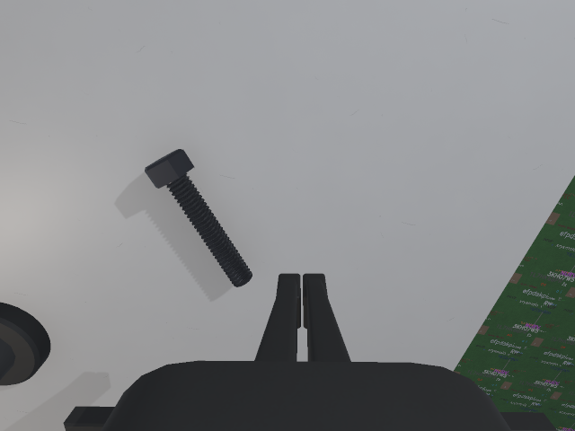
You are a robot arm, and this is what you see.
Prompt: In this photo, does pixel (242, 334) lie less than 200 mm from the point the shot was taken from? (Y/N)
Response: N.

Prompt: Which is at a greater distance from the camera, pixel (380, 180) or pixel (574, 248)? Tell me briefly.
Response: Pixel (574, 248), by depth.

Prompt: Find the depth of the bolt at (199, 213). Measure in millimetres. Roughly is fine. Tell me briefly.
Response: Somewhere near 270 mm.

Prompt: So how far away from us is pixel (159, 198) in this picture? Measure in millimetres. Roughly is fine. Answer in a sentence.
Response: Its depth is about 286 mm.

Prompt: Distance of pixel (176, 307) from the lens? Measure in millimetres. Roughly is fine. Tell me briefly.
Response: Roughly 329 mm.

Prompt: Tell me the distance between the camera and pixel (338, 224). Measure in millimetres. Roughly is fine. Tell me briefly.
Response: Close to 299 mm.

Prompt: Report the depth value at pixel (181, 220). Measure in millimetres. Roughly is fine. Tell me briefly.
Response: About 294 mm from the camera.

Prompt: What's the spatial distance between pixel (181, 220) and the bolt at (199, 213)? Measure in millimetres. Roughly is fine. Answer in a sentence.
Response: The distance is about 33 mm.

